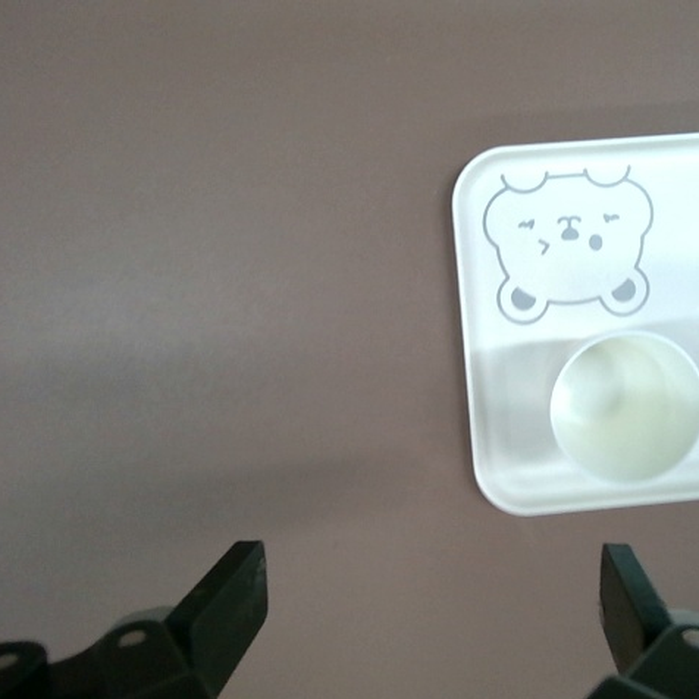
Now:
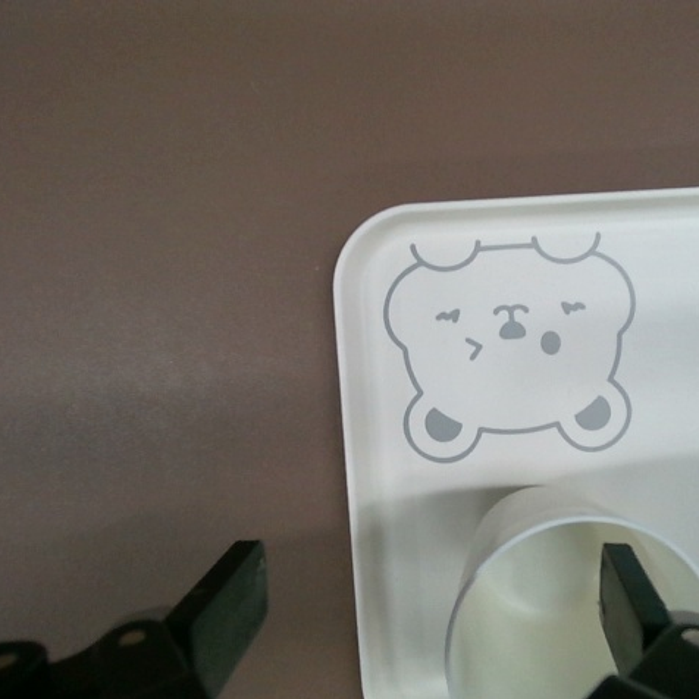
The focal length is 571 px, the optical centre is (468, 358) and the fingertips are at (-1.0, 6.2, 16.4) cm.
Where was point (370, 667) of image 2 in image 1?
[477, 458]
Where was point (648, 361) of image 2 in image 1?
[661, 254]
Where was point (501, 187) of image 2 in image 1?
[562, 133]
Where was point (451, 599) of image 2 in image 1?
[529, 414]
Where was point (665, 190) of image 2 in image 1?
[676, 134]
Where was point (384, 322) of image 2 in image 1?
[483, 229]
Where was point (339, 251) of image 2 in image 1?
[455, 181]
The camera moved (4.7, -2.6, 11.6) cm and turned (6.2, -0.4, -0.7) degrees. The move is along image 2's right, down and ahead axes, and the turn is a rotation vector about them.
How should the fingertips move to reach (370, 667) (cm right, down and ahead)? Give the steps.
Match in image 1: (477, 458)
Lens distortion: small
Without the rotation = (477, 458) rotated by (-6.2, 0.4, 0.7) degrees = (480, 523)
Parallax in y = 523 - 667 = -144 px
Pixels from centre = 523 - 358 = 165 px
Depth = (focal length * move down - pixels from centre * move ahead) / parallax = (571 * (-2.6) - 165 * 11.6) / (-144) = (-1484.6 - 1914) / (-144) = -3398.6 / (-144) = 23.6 cm
Right of the camera = (x - centre x) * depth / focal length = (370 - 468) * 23.6 / 571 = -4.1 cm
Down from the camera = (y - centre y) * depth / focal length = (667 - 358) * 23.6 / 571 = 12.8 cm
Offset = (right, down, depth) - fingertips = (-4.1, 12.8, 23.6) - (-1.0, 6.2, 16.4) = (-3.1, 6.6, 7.2) cm
If I closed now, would that point be between the fingertips? no
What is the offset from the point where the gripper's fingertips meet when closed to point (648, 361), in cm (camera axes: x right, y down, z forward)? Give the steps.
Match in image 1: (661, 254)
Lens distortion: small
Without the rotation = (661, 254) rotated by (-6.2, 0.4, 0.7) degrees = (664, 319)
Parallax in y = 319 - 361 = -42 px
Pixels from centre = 319 - 358 = -39 px
Depth = (focal length * move down - pixels from centre * move ahead) / parallax = (571 * (-2.6) - (-39) * 11.6) / (-42) = (-1484.6 - (-452.4)) / (-42) = -1032.2 / (-42) = 24.6 cm
Right of the camera = (x - centre x) * depth / focal length = (648 - 468) * 24.6 / 571 = 7.8 cm
Down from the camera = (y - centre y) * depth / focal length = (361 - 358) * 24.6 / 571 = 0.1 cm
Offset = (right, down, depth) - fingertips = (7.8, 0.1, 24.6) - (-1.0, 6.2, 16.4) = (8.8, -6.1, 8.2) cm
If I closed now, would that point be between the fingertips? no
